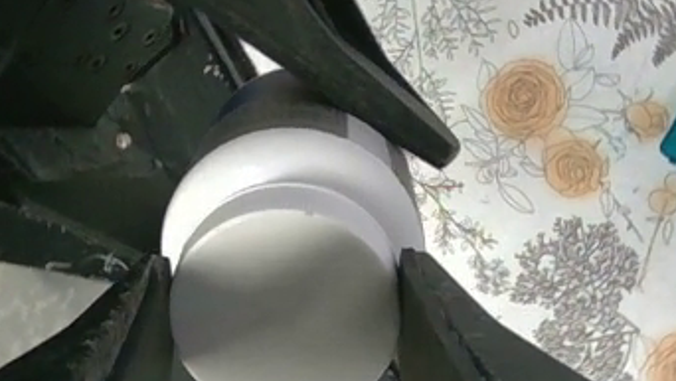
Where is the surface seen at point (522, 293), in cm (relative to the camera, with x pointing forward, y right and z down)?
(41.8, 8.8, 4.9)

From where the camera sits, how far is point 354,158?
15.4cm

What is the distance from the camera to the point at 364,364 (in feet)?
0.476

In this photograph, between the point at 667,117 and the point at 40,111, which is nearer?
the point at 40,111

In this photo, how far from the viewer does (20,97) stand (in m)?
0.191

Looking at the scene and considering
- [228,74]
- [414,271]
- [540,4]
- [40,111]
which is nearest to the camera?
[414,271]

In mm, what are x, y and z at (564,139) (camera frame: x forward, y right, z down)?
(415, 108, -25)

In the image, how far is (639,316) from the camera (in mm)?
397

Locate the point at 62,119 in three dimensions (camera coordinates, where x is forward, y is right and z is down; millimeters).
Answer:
(211, -69, -18)

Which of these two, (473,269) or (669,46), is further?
(473,269)

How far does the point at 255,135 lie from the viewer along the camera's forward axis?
158 mm

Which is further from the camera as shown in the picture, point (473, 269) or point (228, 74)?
point (228, 74)

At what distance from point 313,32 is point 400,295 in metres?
0.058

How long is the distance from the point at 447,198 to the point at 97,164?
0.256 metres

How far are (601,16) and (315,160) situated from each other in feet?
0.984

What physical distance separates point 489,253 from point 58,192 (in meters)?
0.280

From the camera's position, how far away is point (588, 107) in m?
0.411

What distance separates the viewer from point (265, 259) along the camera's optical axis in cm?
13.8

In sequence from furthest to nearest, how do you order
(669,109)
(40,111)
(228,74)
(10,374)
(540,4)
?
1. (228,74)
2. (540,4)
3. (669,109)
4. (40,111)
5. (10,374)

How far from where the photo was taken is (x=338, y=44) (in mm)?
171

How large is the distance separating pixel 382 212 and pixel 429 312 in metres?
0.042

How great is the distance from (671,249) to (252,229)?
30.5 centimetres

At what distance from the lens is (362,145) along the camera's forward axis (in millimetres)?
161
